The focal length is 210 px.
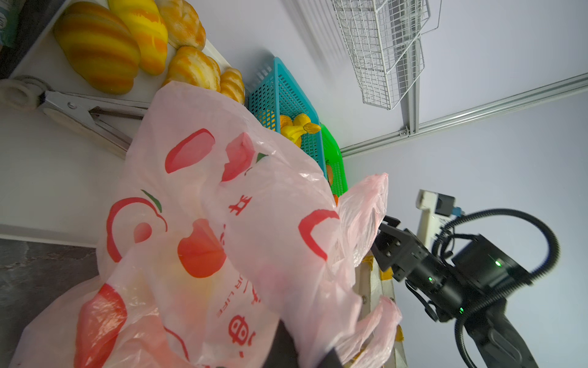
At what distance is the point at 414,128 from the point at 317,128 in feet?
1.521

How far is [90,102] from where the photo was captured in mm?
201

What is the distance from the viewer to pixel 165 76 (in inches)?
12.40

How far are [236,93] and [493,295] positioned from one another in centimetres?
52.8

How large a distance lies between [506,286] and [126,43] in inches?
22.46

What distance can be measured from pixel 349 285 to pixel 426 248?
0.971ft

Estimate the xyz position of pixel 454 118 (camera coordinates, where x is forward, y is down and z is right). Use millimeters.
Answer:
(758, -213, 578)

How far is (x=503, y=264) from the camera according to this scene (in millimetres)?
288

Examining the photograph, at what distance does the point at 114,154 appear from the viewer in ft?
0.751

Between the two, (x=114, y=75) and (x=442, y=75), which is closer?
(x=114, y=75)

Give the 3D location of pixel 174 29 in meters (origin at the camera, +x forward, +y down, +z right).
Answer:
(0.317, -0.218, -0.189)

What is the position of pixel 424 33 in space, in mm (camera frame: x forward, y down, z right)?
(442, -295, 272)

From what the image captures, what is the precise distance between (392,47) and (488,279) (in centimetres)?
47.1

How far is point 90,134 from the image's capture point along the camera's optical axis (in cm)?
20.2

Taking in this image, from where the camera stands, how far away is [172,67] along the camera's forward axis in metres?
0.315

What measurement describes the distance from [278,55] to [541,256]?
922mm

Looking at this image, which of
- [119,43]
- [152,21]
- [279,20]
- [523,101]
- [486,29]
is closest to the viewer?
[119,43]

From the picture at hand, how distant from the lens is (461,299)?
0.313m

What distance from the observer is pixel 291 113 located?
0.619 m

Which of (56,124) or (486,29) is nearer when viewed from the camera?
(56,124)

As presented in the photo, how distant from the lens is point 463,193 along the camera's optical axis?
726mm

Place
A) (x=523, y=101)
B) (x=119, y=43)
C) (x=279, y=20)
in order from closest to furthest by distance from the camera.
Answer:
(x=119, y=43) → (x=279, y=20) → (x=523, y=101)

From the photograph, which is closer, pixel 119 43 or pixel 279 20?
pixel 119 43
